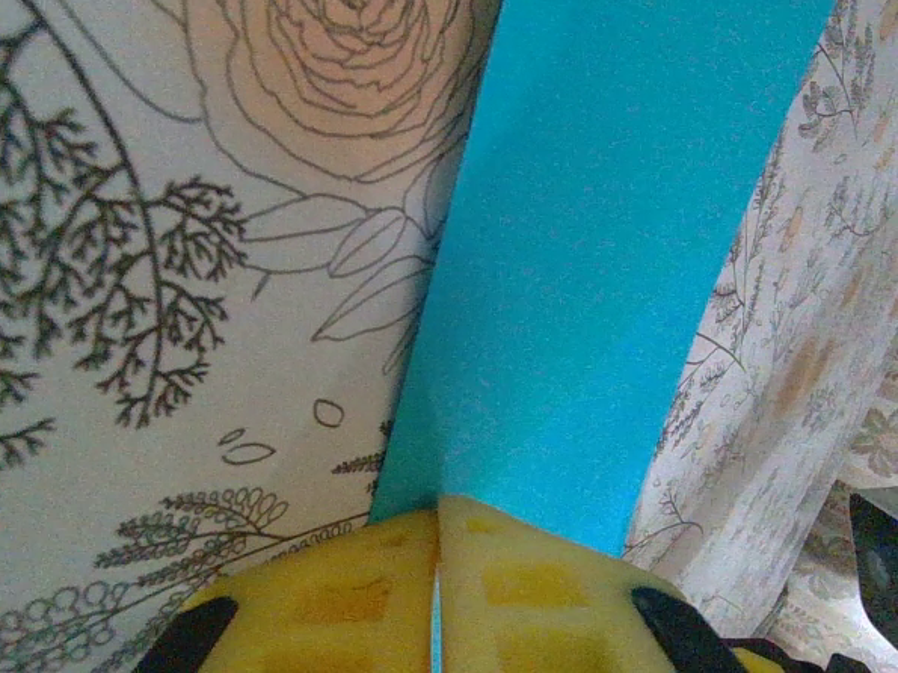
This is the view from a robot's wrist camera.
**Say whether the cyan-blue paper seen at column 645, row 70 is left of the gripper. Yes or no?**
No

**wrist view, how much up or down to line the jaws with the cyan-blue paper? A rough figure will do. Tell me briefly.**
I'd say 7 cm up.

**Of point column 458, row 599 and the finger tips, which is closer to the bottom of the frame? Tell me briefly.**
Point column 458, row 599 is closer to the bottom edge than the finger tips.

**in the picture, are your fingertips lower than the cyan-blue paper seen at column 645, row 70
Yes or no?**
Yes.

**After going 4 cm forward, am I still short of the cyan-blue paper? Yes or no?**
No

